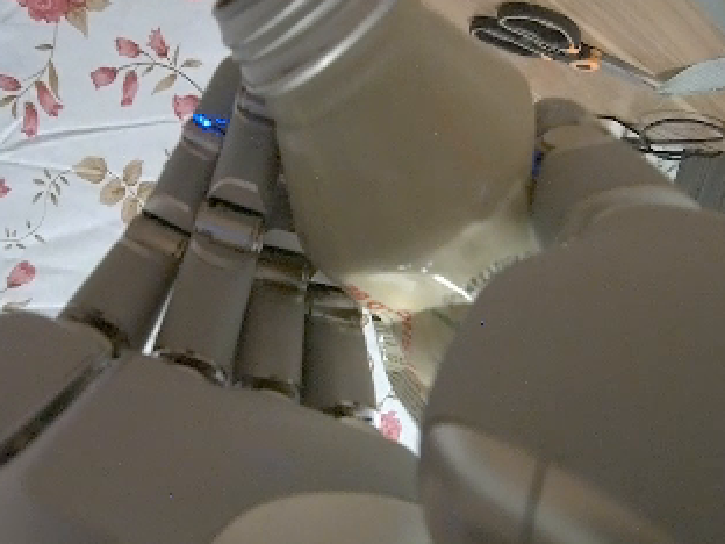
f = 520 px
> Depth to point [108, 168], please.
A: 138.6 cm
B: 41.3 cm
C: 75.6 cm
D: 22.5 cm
B: 41.3 cm
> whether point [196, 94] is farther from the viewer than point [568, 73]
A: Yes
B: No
B: No
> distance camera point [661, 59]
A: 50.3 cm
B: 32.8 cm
A: 50.3 cm
